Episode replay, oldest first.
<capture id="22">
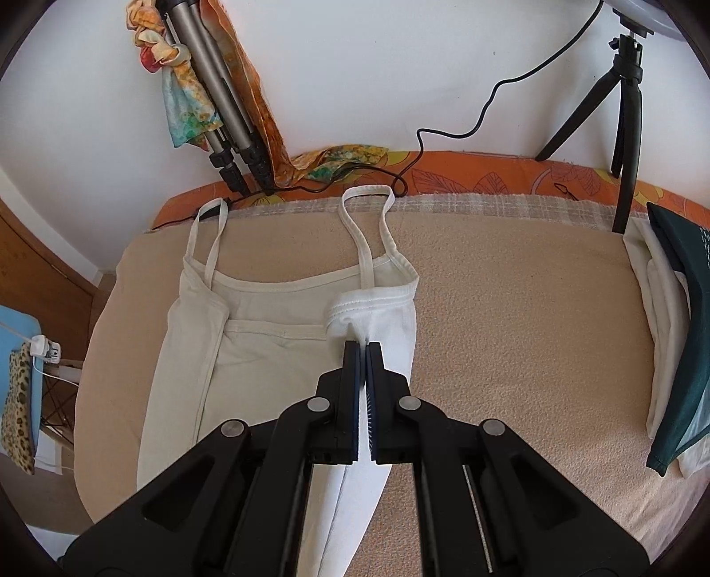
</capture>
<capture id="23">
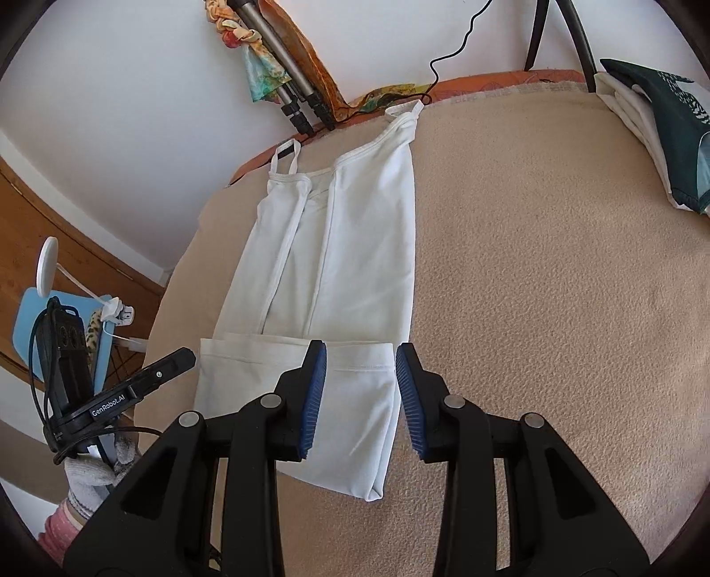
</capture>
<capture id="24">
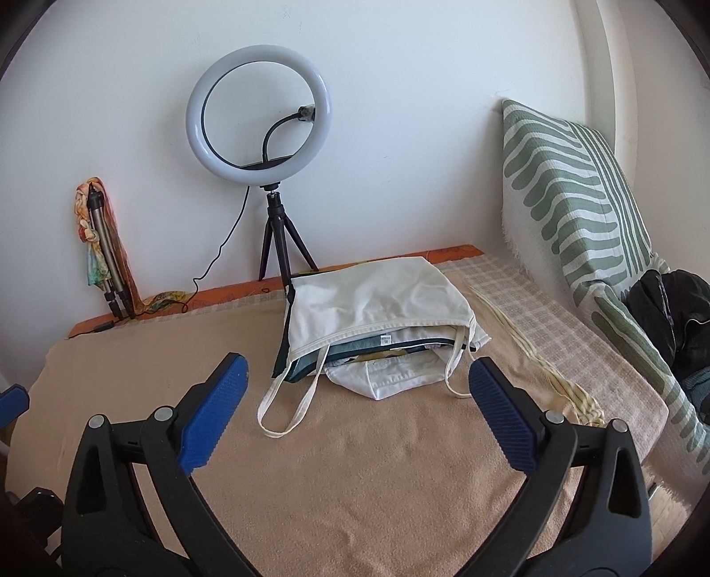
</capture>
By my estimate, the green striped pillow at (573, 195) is 0.455 m from the camera.
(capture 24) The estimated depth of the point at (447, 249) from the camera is 0.688 m.
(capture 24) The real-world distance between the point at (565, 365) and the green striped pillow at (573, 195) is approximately 0.395 m.
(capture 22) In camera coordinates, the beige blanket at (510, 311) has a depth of 0.176 m.
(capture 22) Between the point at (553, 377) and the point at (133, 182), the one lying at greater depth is the point at (133, 182).
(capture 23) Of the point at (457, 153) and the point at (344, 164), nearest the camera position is the point at (457, 153).
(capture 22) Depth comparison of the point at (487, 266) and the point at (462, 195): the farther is the point at (462, 195).
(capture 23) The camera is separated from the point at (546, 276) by 0.145 m.
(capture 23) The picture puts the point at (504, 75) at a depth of 0.282 m.
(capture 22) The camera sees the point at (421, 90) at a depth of 0.231 m.
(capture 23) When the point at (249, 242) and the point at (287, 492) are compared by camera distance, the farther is the point at (249, 242).
